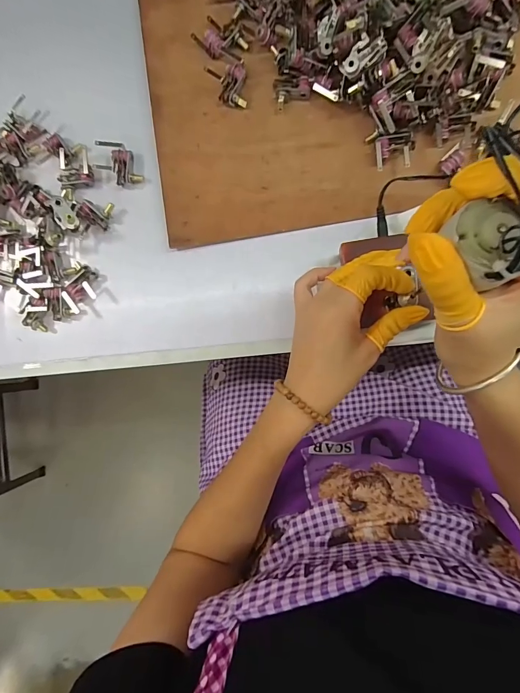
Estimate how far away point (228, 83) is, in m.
0.34
